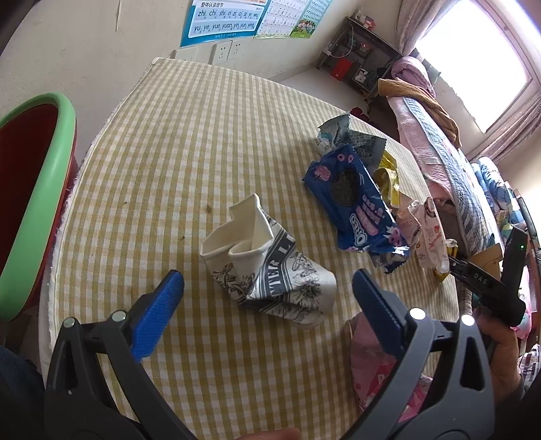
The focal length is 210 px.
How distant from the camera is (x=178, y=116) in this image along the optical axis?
0.182 metres

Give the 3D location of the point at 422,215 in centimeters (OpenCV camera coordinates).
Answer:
(20.8, 0.4, 22.7)

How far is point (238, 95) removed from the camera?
23.5 cm

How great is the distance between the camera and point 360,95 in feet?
6.255

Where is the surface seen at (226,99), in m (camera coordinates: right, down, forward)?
(-0.052, -0.137, 0.223)

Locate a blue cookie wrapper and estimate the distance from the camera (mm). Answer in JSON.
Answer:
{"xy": [352, 200], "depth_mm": 174}

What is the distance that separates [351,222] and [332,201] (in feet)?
0.086

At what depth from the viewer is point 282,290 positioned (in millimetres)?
109

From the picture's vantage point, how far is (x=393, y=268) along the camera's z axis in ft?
0.484

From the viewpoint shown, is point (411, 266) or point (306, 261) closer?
point (306, 261)

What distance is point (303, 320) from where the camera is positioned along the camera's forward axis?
4.34 inches

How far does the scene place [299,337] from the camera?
0.129 metres

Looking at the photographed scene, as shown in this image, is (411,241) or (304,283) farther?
(411,241)

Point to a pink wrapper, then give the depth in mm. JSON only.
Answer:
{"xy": [372, 376], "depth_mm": 102}

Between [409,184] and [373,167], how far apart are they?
0.583 feet

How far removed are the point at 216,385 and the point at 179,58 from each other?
642mm

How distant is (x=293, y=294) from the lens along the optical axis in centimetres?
11.0

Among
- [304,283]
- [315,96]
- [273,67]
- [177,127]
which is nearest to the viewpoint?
[304,283]

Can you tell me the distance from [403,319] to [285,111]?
0.263 metres
